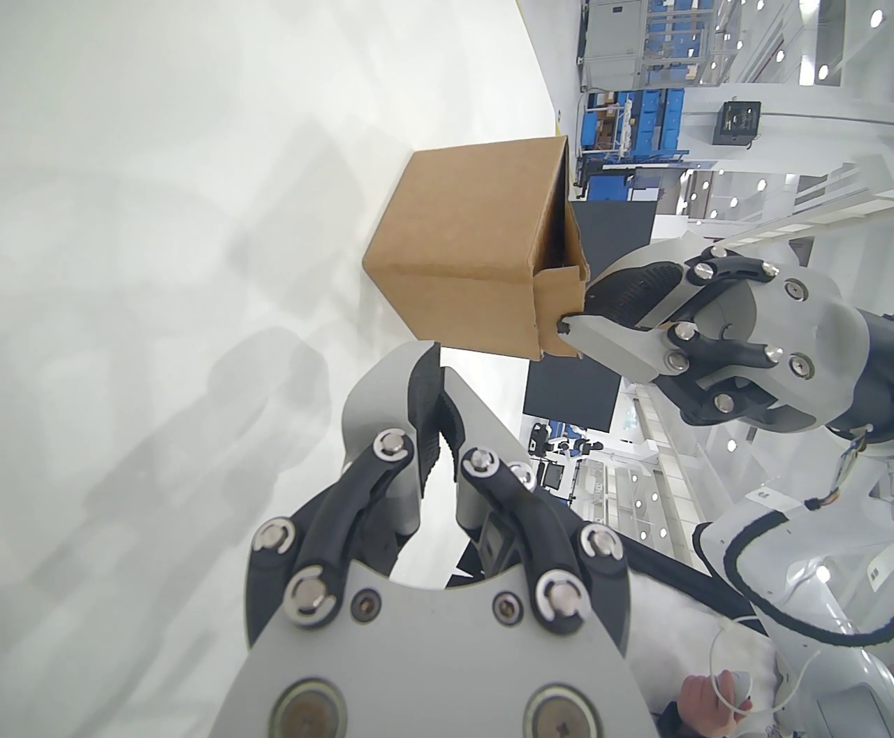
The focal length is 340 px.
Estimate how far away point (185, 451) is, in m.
0.102
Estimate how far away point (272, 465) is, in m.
0.134
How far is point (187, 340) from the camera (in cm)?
9.8
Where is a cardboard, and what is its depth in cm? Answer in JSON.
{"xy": [476, 254], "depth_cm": 14.0}
